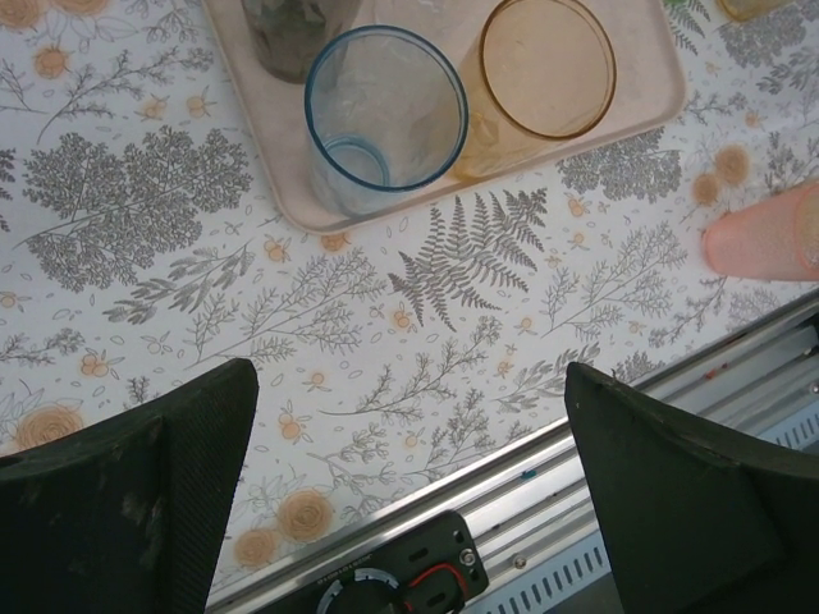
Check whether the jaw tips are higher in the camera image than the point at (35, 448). Yes.
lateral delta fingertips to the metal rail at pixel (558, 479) 13.0 centimeters to the right, roughly.
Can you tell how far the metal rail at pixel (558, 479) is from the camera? I'd estimate 42.9 centimeters.
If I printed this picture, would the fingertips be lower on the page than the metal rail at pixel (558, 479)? No.
